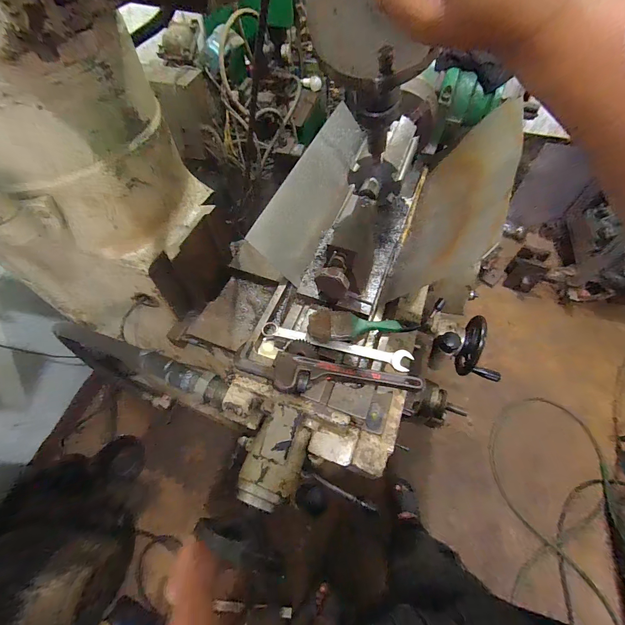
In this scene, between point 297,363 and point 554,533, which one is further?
point 554,533

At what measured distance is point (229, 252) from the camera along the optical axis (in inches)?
36.57

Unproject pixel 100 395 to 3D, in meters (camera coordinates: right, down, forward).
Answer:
(-1.120, 0.438, 1.670)

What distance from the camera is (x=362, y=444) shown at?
1.928 feet

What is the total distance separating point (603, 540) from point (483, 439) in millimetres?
569

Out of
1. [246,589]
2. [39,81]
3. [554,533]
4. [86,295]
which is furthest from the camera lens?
[554,533]

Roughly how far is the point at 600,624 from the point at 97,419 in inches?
91.64

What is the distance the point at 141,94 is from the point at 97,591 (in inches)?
57.34

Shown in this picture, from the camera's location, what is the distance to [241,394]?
23.08 inches

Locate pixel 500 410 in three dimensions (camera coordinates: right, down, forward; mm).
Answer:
(972, 508, 1641)

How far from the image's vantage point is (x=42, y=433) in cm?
154.2

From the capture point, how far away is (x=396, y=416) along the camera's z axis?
0.625 meters

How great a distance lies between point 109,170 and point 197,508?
148.8cm

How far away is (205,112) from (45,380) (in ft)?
4.393

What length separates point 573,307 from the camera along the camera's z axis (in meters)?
2.053

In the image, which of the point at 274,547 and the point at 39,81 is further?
the point at 274,547

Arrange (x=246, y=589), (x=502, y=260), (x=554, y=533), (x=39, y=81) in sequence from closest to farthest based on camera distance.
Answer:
(x=39, y=81) → (x=246, y=589) → (x=554, y=533) → (x=502, y=260)

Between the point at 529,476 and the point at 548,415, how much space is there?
0.323 m

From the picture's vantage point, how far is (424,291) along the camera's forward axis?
798mm

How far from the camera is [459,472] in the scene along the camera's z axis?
145.0cm

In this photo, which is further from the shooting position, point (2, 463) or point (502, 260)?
point (502, 260)

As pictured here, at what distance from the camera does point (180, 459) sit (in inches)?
61.70

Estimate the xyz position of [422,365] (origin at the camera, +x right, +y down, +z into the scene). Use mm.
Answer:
(281, 136, 808)
